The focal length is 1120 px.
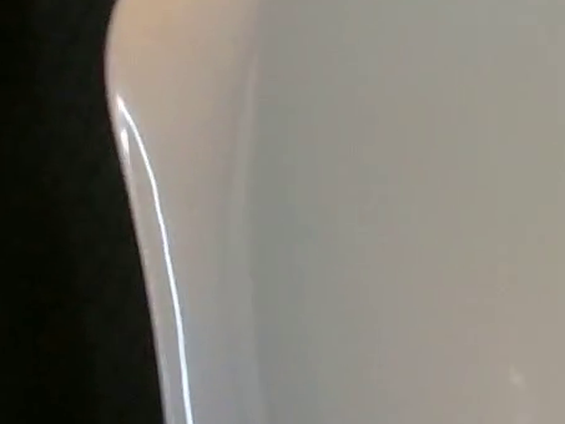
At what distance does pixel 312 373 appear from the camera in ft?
0.829

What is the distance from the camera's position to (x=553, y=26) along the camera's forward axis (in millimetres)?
197

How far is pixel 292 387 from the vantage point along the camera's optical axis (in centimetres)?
25.7

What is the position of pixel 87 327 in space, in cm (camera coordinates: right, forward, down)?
(-5.8, 35.4, 3.5)

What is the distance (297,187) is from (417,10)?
0.175ft

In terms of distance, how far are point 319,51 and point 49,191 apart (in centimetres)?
14.6

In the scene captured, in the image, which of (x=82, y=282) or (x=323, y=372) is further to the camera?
(x=82, y=282)

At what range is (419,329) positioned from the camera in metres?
0.228

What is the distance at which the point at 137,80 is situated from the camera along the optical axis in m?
0.294

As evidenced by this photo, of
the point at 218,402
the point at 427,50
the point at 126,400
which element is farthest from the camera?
the point at 126,400

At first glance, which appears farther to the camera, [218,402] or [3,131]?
[3,131]

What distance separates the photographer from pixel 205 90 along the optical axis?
0.280 m

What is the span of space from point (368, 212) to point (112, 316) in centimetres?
13.3

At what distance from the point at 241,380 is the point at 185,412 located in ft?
0.071

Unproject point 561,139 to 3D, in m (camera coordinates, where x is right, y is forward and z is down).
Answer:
(0.050, 0.197, -0.013)

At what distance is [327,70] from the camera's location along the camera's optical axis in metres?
0.248

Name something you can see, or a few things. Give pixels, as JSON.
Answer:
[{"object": "plate", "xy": [514, 183]}]

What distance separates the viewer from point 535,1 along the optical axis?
200mm
